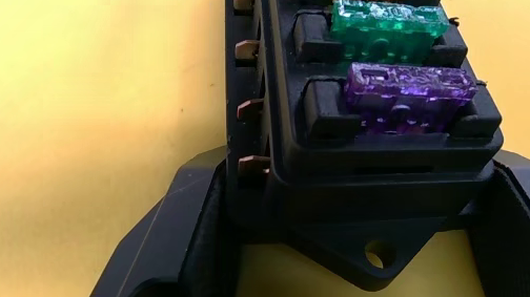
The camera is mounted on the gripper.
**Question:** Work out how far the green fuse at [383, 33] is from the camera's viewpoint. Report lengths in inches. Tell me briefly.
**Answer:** Roughly 3 inches from the viewpoint.

